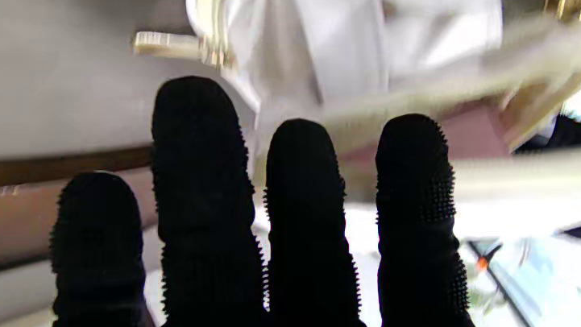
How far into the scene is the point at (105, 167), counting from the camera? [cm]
23.6

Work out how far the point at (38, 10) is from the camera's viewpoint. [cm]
14.5

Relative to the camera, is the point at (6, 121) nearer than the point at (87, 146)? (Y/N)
Y.

